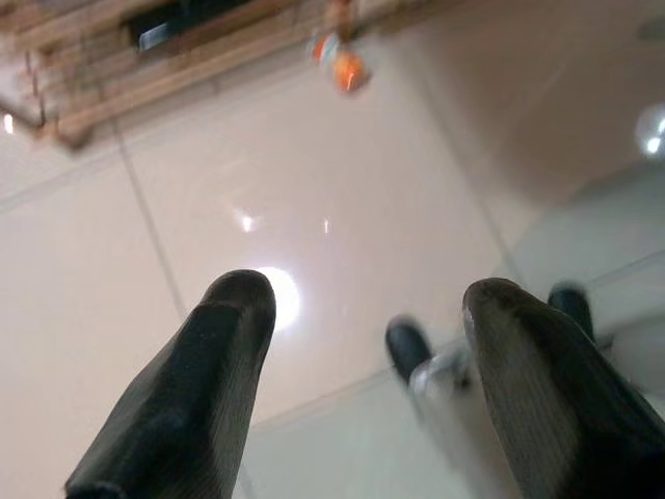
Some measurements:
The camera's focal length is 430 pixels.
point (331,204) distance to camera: 28 inches.
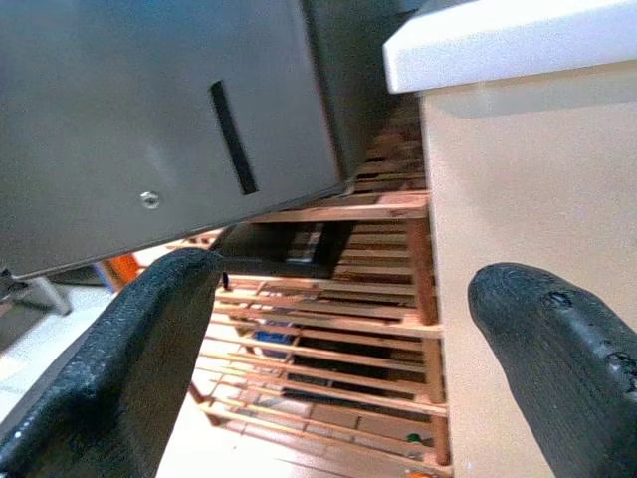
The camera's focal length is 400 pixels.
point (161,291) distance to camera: 3 inches.
